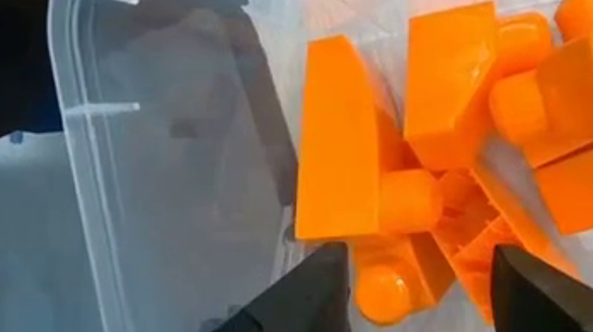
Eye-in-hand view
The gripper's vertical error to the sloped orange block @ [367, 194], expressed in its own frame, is 1 in down.
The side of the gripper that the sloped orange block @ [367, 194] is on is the left.
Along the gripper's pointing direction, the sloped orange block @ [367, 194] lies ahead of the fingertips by 4 in.
